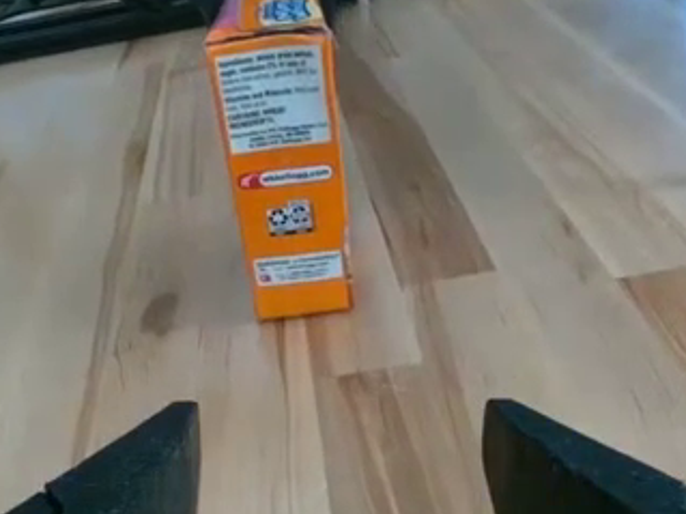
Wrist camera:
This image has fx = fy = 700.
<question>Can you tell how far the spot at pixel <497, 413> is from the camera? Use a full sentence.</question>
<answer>The spot at pixel <497, 413> appears at a camera distance of 4.0 inches.</answer>
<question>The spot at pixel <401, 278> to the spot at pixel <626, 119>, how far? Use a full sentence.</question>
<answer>The estimated distance from the spot at pixel <626, 119> to the spot at pixel <401, 278> is 7.5 inches.</answer>
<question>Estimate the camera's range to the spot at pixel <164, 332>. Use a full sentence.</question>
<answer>The spot at pixel <164, 332> appears at a camera distance of 12.1 inches.</answer>
